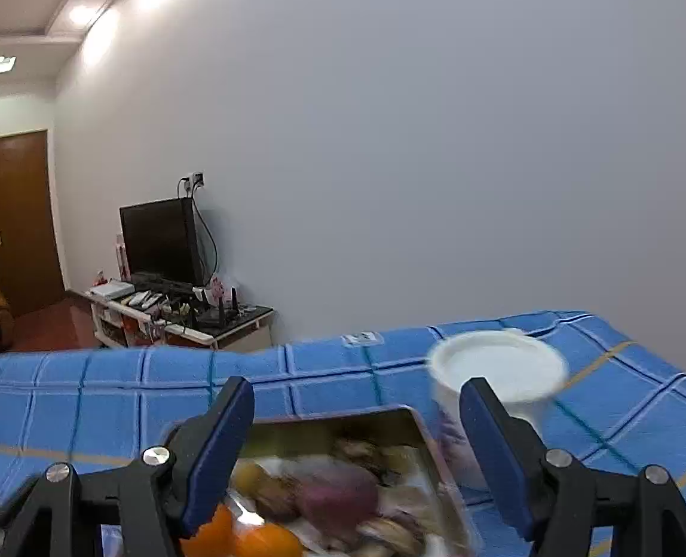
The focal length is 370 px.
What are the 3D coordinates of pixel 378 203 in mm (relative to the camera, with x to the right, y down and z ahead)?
(126, -267, 1285)

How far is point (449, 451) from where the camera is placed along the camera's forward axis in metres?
0.237

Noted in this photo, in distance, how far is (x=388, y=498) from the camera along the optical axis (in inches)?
9.29

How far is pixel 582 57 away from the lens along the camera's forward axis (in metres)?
0.783

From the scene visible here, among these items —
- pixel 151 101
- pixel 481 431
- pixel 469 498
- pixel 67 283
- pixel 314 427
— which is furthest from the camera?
pixel 67 283

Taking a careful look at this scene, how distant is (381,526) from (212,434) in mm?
144

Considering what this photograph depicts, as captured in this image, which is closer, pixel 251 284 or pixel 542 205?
pixel 542 205

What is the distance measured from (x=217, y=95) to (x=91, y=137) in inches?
72.24

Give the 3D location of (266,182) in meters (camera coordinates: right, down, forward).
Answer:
(-0.330, -0.414, 1.527)

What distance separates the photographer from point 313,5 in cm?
119.9

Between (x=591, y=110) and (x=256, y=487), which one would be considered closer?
(x=256, y=487)

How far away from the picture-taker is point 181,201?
1651mm

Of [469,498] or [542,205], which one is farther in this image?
[542,205]

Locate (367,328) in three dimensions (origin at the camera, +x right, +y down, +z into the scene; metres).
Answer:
(0.095, 0.196, 1.435)

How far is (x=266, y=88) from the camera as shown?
1416mm

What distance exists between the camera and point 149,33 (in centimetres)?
178.3

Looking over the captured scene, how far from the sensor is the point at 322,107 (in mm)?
1306

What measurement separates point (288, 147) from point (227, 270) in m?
0.694

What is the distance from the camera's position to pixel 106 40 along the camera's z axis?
2.127 m

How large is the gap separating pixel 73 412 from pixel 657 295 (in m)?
1.374

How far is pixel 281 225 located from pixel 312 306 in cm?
37.1

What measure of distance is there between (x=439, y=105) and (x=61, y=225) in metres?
4.174

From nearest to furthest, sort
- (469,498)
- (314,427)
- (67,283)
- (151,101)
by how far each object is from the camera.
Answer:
(469,498)
(314,427)
(151,101)
(67,283)
